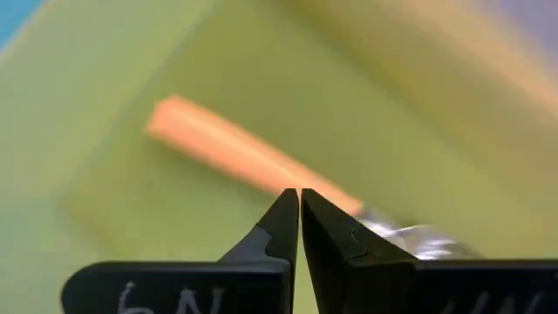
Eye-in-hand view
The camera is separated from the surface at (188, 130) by 15.1 centimeters.
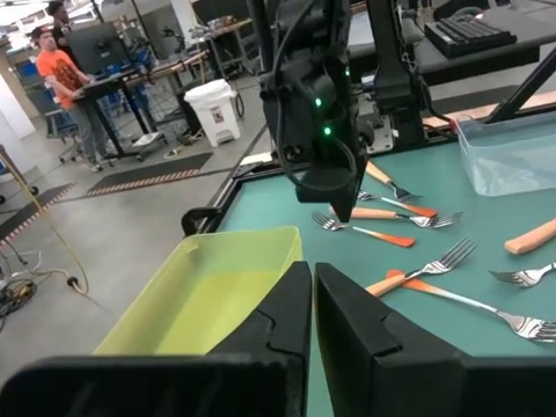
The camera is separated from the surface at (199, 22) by 545.4 centimeters.
